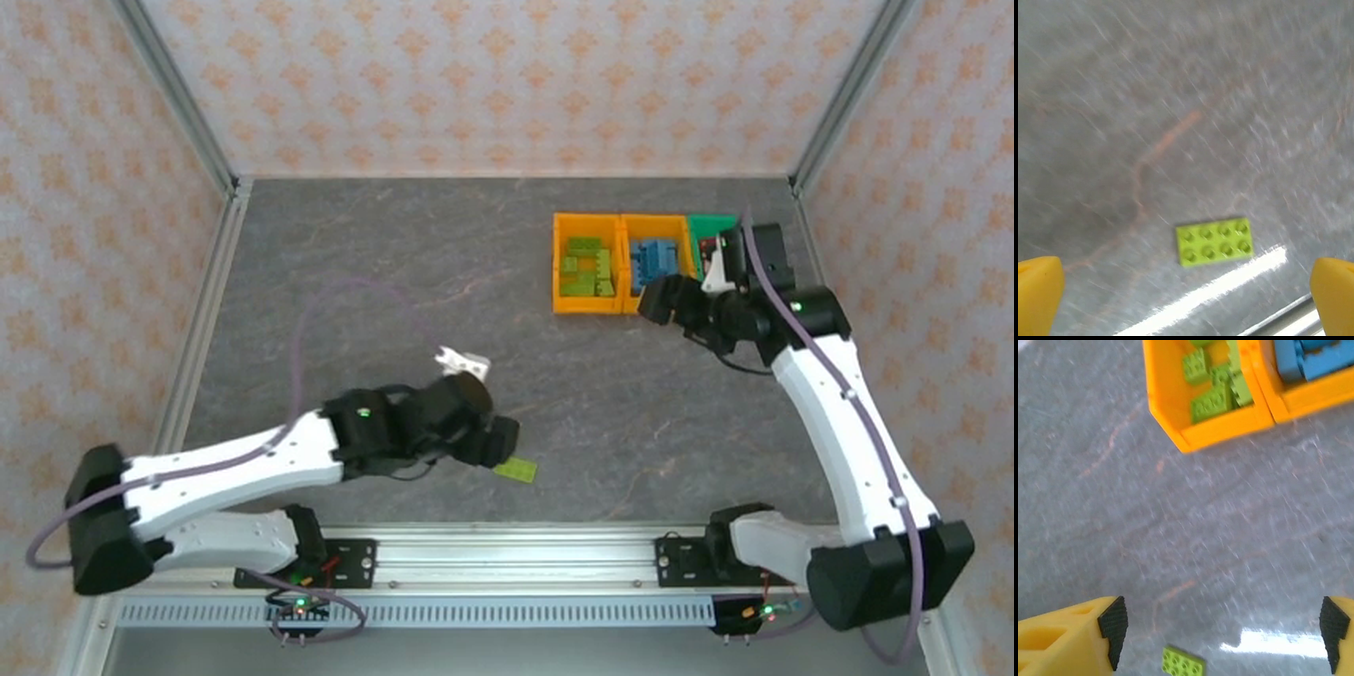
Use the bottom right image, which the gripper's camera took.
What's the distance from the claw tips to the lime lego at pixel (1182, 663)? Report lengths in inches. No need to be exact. 13
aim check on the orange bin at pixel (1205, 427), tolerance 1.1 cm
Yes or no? no
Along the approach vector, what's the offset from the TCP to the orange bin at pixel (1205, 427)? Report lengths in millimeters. 243
